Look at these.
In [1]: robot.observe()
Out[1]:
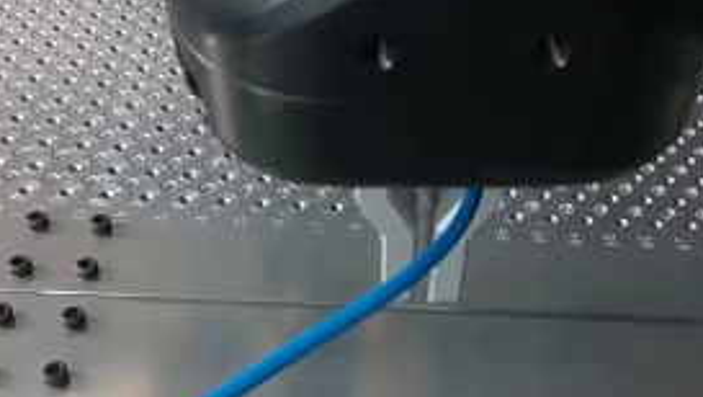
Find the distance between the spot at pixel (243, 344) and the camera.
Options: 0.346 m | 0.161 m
0.346 m
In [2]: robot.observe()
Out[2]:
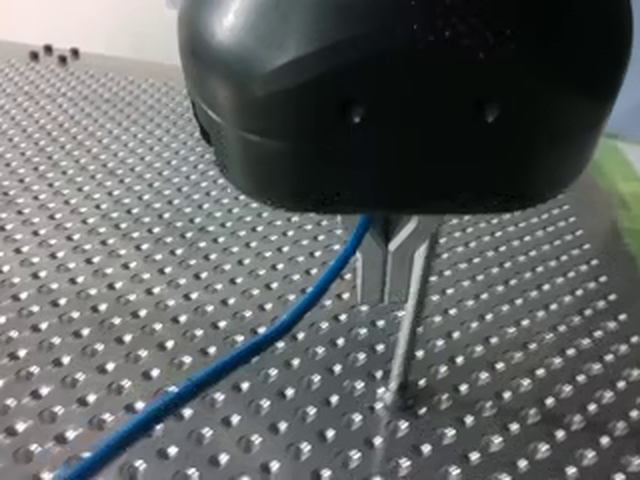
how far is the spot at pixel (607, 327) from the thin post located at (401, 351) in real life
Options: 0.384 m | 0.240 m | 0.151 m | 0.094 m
0.151 m
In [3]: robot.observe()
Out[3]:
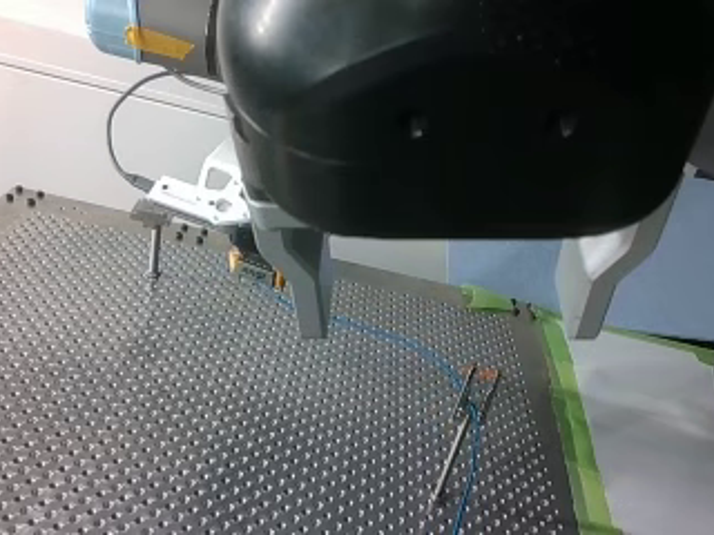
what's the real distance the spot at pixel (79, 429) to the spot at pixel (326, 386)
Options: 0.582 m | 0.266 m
0.266 m
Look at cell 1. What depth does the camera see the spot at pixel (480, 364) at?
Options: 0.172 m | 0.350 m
0.350 m
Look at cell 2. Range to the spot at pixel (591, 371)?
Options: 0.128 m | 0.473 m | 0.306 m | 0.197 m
0.306 m
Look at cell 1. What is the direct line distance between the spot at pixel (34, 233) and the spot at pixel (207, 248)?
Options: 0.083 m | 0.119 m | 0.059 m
0.083 m
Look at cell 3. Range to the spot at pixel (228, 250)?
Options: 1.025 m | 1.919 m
1.025 m
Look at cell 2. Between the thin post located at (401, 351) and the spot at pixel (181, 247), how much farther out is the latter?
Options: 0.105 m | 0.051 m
0.105 m
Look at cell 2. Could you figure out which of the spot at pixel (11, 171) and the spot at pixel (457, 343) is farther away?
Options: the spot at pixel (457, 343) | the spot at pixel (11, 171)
the spot at pixel (11, 171)
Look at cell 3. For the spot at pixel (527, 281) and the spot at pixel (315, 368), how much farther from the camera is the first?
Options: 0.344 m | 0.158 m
0.344 m
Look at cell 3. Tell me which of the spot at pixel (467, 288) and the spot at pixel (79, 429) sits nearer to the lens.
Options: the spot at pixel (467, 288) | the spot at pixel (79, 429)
the spot at pixel (79, 429)
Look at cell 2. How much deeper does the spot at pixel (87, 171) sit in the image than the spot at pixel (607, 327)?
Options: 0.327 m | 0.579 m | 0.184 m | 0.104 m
0.104 m
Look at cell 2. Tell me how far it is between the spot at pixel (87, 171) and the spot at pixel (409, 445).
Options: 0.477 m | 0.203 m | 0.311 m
0.311 m
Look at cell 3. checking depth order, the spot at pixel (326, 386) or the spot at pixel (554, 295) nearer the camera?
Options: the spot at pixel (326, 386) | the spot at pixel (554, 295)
the spot at pixel (326, 386)
